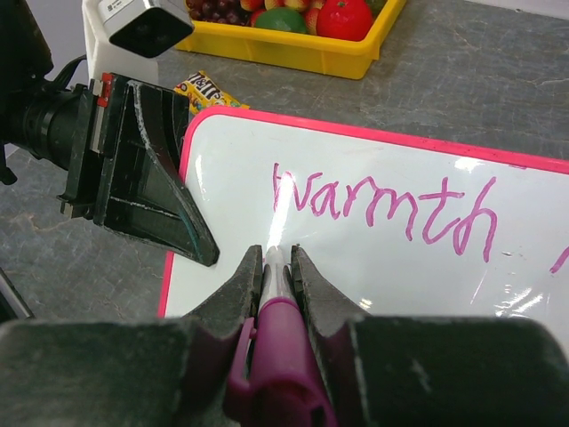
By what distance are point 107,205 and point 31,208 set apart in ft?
1.09

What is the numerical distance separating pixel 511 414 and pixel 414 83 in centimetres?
48.4

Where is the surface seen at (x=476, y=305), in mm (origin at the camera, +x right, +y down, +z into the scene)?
(95, 45, 170)

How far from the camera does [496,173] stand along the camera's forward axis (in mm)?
164

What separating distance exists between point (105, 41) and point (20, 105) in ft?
0.29

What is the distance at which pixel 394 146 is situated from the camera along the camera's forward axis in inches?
7.16

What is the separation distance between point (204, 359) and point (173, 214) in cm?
19.6

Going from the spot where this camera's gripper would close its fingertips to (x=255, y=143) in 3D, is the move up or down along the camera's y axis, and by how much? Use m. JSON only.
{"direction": "up", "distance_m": 0.062}

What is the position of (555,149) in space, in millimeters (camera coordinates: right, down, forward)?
(286, -67, 361)

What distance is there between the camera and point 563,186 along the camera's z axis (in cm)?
15.4

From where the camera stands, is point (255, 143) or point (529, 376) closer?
point (529, 376)

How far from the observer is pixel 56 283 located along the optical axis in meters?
0.40

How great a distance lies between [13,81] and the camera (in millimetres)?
229

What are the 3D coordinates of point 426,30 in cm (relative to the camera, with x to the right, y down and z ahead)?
(20.7, -26.5, 49.8)

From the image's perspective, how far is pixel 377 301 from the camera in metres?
0.19

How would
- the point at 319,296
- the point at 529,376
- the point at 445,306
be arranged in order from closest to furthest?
the point at 529,376 → the point at 319,296 → the point at 445,306

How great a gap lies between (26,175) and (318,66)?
452 millimetres

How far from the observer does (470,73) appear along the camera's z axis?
44.0cm

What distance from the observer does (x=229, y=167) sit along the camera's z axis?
0.22 metres

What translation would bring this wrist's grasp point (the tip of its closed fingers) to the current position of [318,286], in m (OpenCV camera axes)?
(0.013, 0.003, -0.049)

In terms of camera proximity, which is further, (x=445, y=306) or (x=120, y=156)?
(x=120, y=156)

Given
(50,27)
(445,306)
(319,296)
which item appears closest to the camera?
(319,296)

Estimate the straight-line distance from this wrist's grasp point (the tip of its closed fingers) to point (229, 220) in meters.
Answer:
0.08

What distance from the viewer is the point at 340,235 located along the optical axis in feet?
0.64

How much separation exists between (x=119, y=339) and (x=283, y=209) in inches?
6.98

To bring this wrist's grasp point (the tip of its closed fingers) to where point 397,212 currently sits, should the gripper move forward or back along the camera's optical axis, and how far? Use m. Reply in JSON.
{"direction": "forward", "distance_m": 0.034}

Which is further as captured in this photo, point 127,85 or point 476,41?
point 476,41
